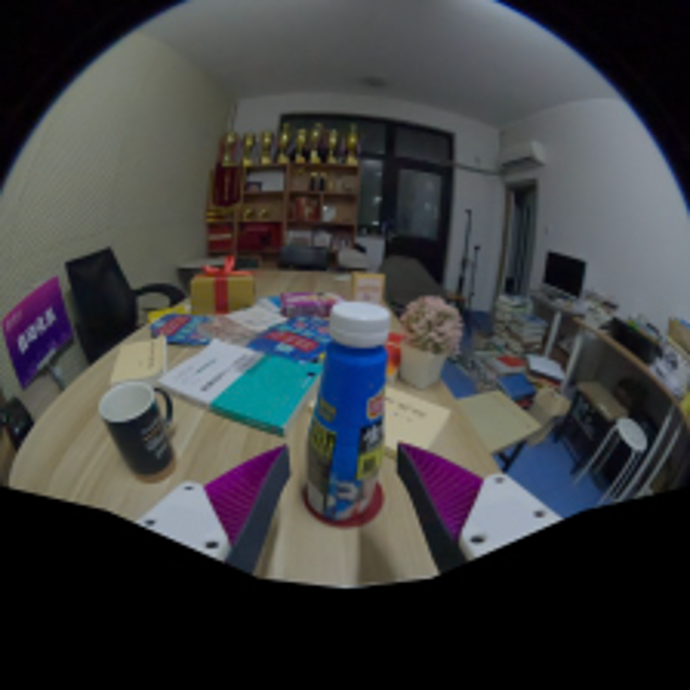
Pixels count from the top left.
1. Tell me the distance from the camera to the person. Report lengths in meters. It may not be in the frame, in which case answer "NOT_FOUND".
NOT_FOUND
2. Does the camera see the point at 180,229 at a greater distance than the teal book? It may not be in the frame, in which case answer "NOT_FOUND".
yes
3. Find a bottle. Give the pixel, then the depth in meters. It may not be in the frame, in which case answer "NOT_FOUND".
349,408, 0.17 m
